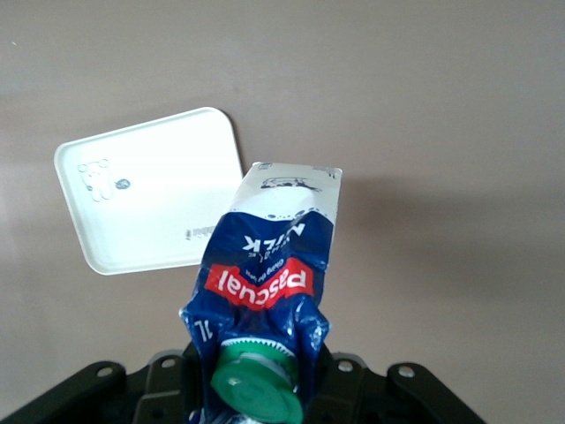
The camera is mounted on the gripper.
Is the distance from the camera to the green cap located at x=256, y=389 greater than the distance to pixel x=72, y=30?
Answer: no
How far does pixel x=379, y=63 sit from the green cap located at x=256, y=389?
Answer: ~407 mm
Tell me the distance from the viewpoint to pixel x=367, y=195.
Answer: ~455 mm
Check if pixel x=142, y=93 is closer to camera than pixel x=379, y=63.
Answer: no
please estimate depth for pixel x=464, y=365
Answer: ~477 mm
What is the distance between pixel x=207, y=368 and pixel x=142, y=93, measured point to point?
Answer: ~473 mm
For this image, determine the depth of pixel x=66, y=184.
Answer: ~556 mm
what depth is pixel x=207, y=368 at
Answer: ~124 mm
